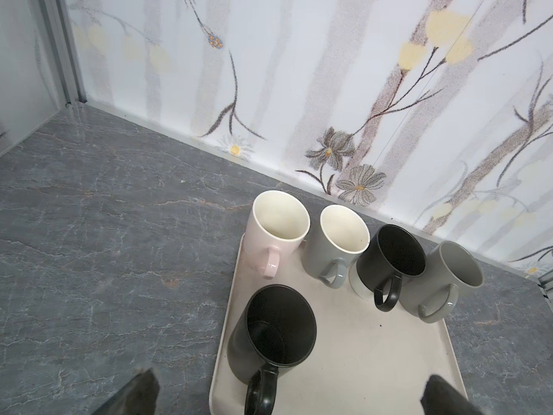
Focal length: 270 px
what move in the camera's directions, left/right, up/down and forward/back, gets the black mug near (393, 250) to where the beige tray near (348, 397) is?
left by 93 millimetres, down by 173 millimetres and back by 86 millimetres

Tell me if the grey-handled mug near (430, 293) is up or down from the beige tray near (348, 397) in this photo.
up

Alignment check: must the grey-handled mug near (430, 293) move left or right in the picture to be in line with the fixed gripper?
left

